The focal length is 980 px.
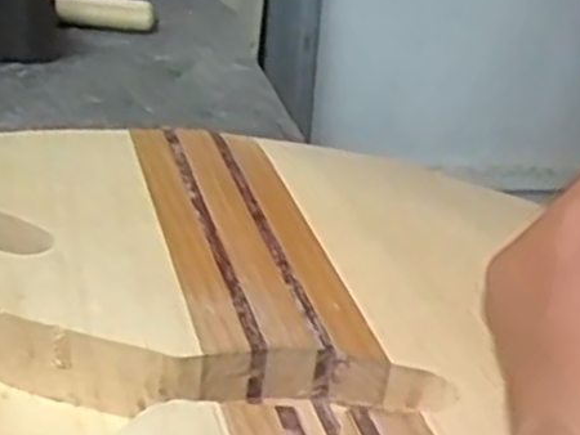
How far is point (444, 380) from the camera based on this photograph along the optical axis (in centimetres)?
29.8

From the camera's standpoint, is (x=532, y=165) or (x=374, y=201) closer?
(x=374, y=201)

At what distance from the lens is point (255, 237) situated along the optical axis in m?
0.36

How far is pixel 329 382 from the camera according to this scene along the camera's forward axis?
307 millimetres

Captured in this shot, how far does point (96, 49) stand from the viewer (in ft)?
1.95

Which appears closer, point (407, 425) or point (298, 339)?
point (407, 425)

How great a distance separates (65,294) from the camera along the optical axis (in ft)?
1.00

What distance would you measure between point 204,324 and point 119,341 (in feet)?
0.09

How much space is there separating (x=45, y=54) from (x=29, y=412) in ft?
1.02

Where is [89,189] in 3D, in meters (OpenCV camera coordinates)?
(-0.078, -0.011, 0.376)

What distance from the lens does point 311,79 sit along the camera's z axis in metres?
0.92

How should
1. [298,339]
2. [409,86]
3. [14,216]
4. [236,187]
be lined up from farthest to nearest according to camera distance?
[409,86], [236,187], [14,216], [298,339]

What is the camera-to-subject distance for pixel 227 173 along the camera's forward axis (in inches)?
16.05

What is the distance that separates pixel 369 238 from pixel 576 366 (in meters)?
0.18

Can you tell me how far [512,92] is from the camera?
1.02 meters

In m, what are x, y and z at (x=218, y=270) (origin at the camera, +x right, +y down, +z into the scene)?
(-0.025, 0.018, 0.335)

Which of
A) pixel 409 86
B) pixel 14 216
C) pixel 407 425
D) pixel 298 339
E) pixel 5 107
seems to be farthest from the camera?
pixel 409 86

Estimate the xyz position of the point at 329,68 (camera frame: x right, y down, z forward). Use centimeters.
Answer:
(3.7, -14.0, 92.7)

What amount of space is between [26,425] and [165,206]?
10.6cm

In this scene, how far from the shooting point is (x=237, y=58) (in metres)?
0.60

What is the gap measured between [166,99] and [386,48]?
451mm

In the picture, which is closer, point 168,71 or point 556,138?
point 168,71

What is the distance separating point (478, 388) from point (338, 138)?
26.64 inches
